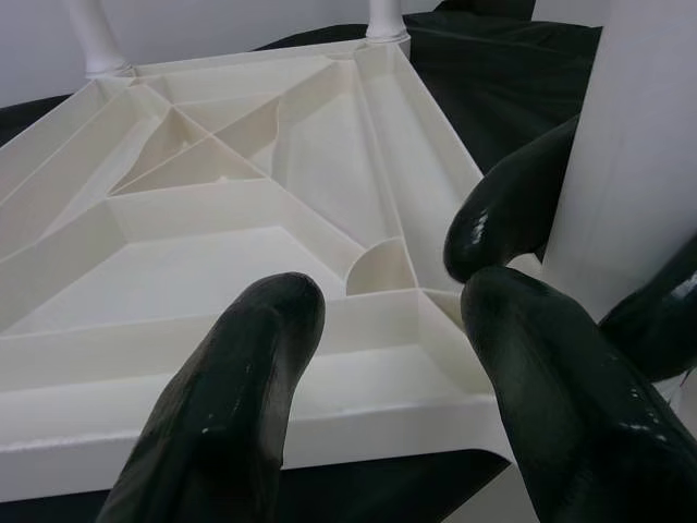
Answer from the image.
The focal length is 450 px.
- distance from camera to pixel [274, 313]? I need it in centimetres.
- Pixel [274, 313] sits about 7.8 centimetres away.
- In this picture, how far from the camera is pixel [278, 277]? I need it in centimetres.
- Approximately 9.4 centimetres.
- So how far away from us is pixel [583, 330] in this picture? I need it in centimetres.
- Estimated at 6.8 centimetres.
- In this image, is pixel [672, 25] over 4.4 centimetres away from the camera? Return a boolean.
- True
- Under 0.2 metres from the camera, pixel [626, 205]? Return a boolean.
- True
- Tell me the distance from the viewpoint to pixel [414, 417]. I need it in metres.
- Depth: 0.131 metres.
